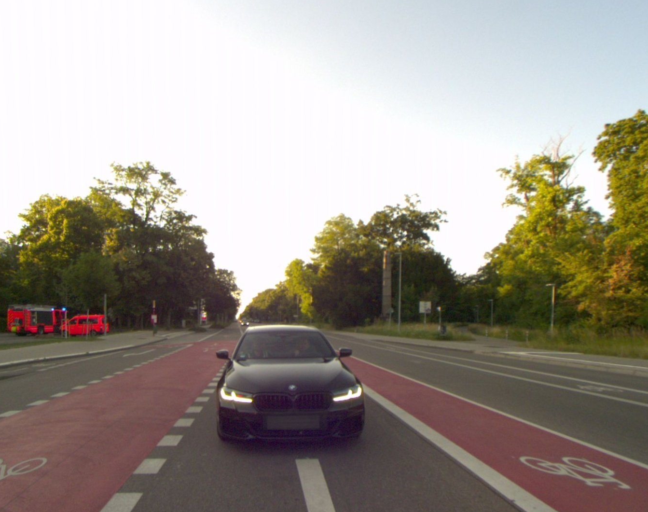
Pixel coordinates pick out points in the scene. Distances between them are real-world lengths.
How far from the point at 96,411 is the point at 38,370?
8.91 metres

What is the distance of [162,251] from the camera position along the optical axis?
169 ft

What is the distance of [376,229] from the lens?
71.2m

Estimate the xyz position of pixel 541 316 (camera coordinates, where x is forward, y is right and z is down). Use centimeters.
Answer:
(4876, 2190, 657)

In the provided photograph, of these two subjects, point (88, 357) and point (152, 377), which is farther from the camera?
point (88, 357)

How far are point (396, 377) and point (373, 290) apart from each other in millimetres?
55530

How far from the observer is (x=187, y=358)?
17.6 m

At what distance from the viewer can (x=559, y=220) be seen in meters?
51.9

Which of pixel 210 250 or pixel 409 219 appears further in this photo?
pixel 409 219

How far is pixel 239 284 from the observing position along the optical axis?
77.8m

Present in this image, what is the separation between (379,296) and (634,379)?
5370 centimetres

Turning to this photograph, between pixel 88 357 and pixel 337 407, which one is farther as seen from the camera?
pixel 88 357

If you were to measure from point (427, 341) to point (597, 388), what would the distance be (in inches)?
915

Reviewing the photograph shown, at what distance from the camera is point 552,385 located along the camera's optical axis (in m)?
12.3

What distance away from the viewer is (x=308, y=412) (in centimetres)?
483

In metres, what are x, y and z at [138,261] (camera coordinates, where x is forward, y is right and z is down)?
(48.98, -21.79, 0.54)

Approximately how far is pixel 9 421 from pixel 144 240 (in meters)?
49.7

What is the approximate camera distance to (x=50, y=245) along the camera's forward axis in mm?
53191

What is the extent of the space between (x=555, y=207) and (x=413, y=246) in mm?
24285

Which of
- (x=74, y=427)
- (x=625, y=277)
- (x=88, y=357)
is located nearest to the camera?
(x=74, y=427)

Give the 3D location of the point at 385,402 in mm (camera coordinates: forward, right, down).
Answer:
(8735, 1163, 2937)

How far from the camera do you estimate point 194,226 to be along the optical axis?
57866 millimetres

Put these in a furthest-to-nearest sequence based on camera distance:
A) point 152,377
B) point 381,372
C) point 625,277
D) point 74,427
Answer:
1. point 625,277
2. point 381,372
3. point 152,377
4. point 74,427
